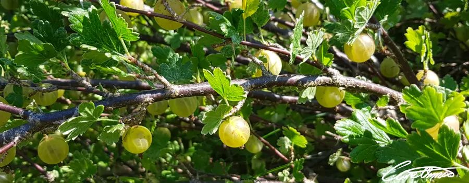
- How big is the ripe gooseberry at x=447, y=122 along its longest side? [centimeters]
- 2.1 cm.
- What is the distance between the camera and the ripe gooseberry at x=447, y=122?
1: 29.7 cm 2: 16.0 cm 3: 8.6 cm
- 1
